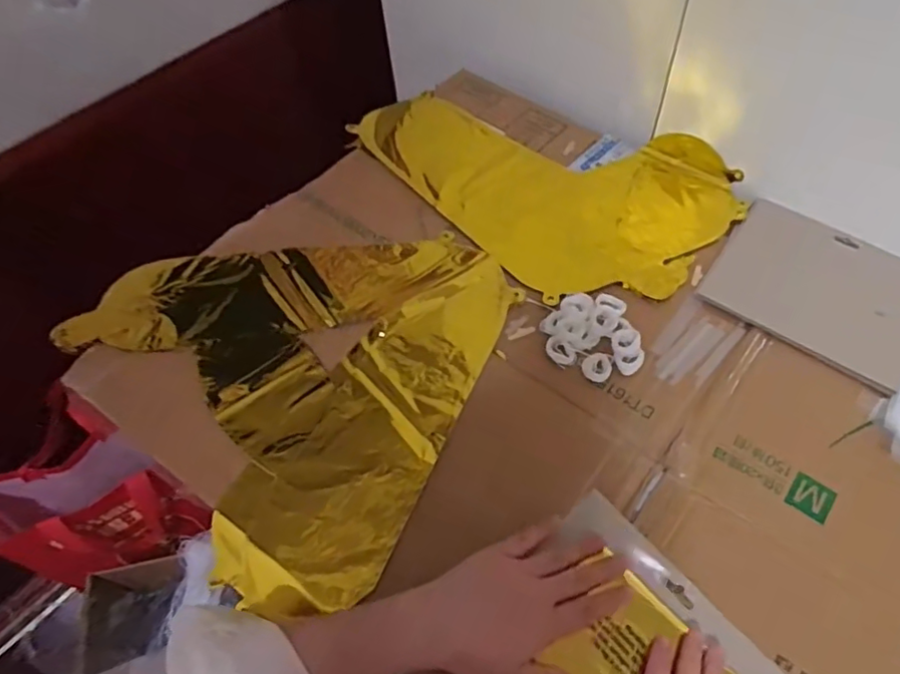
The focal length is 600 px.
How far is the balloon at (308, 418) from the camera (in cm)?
55.2
